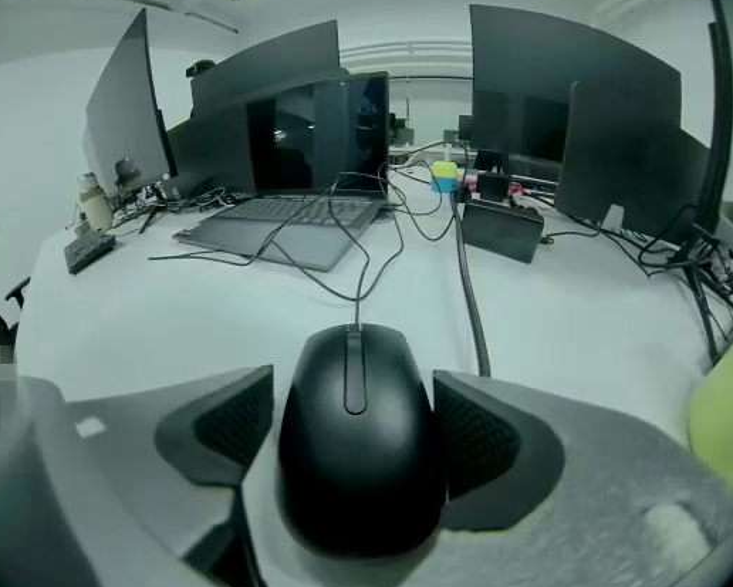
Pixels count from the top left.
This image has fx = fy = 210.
need distance the point at x=324, y=408 to the black computer mouse at x=358, y=459
0.027 m

From the camera, how far is the black computer mouse at x=358, y=459?
0.079 m

Depth reading at the point at x=385, y=323?
0.146 m

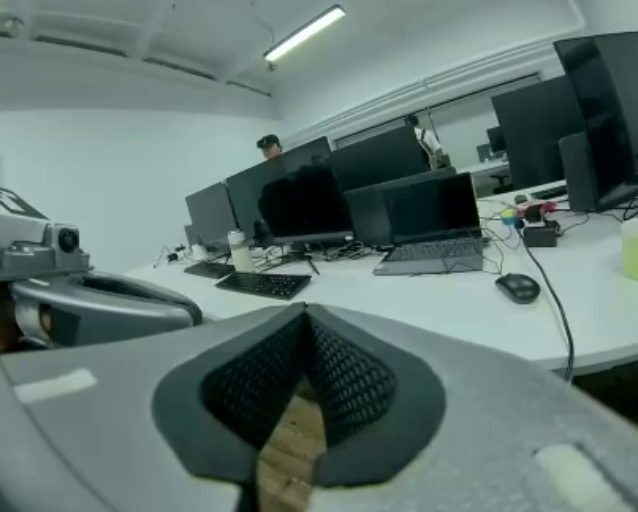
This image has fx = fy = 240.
need distance the point at x=480, y=192 to the point at x=146, y=73
4.792 m

From the camera, how far is the point at x=497, y=7?
1.530 m

Depth reading at the mouse at x=518, y=289?
0.395 m

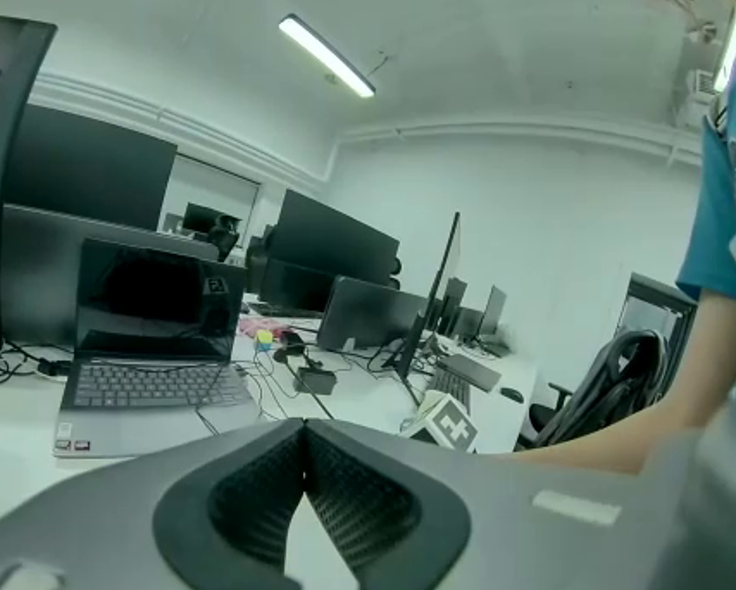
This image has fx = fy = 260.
need distance the point at x=395, y=149 to the point at x=507, y=166
1.381 m

From the camera, how far is the point at x=183, y=190?
2.501 m

Depth reading at the point at x=221, y=71?
2.064 m

